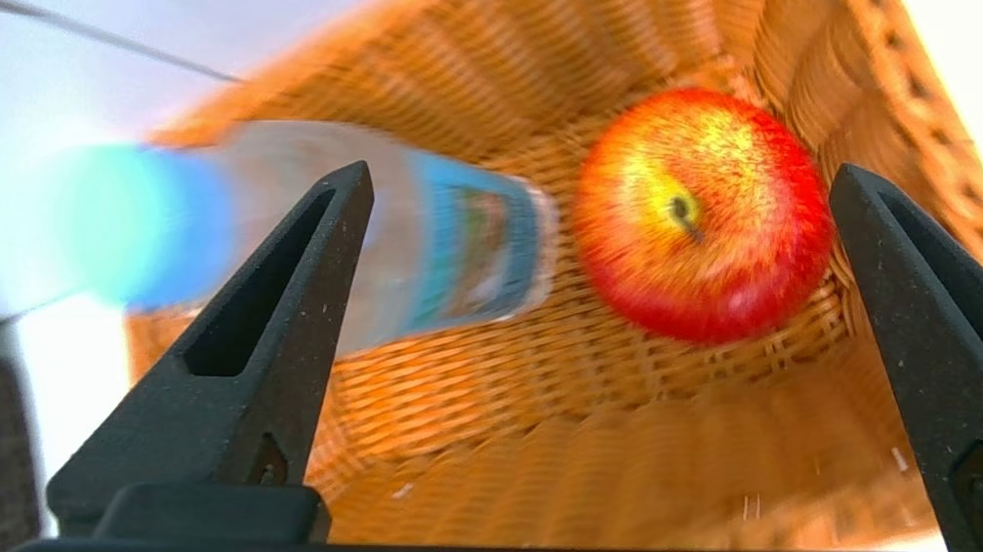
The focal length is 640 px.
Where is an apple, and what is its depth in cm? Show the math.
Pixel: (701, 207)
Edge pixels: (598, 138), (804, 300)
Size in pixels = √((804 - 598)² + (300 - 138)²) = 262 px
Real size ≈ 8.3 cm
Depth = focal length · real size / size in pixels = 640 · 8.3 / 262 = 20.3 cm
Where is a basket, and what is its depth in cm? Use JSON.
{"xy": [550, 429], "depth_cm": 27.3}
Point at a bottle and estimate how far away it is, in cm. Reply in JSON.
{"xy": [168, 212], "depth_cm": 11.9}
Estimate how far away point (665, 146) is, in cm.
20.2
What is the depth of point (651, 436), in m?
0.235
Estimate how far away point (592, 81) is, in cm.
26.7
